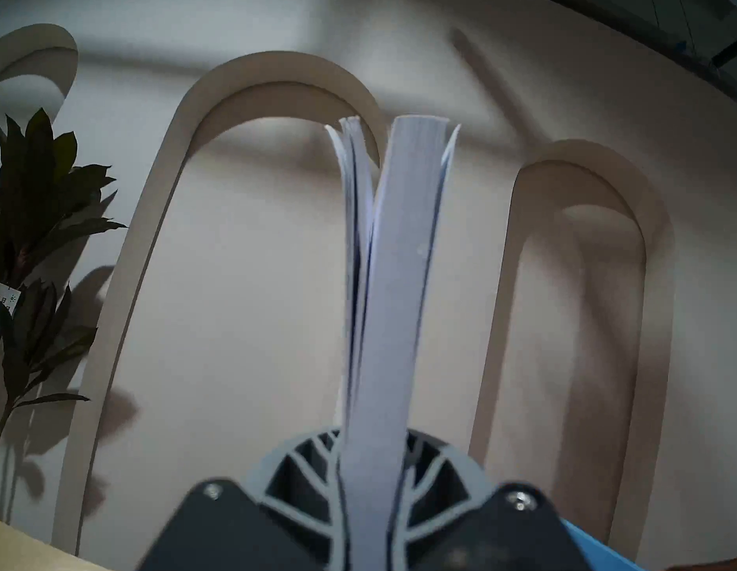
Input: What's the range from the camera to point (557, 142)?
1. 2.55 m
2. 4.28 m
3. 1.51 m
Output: 3. 1.51 m
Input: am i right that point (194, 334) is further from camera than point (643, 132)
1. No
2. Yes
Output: 1. No
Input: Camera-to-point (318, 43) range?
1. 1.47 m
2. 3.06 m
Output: 1. 1.47 m
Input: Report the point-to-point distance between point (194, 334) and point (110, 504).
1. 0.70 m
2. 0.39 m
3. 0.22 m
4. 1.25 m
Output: 1. 0.70 m
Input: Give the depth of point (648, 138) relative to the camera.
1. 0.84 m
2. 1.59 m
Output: 2. 1.59 m
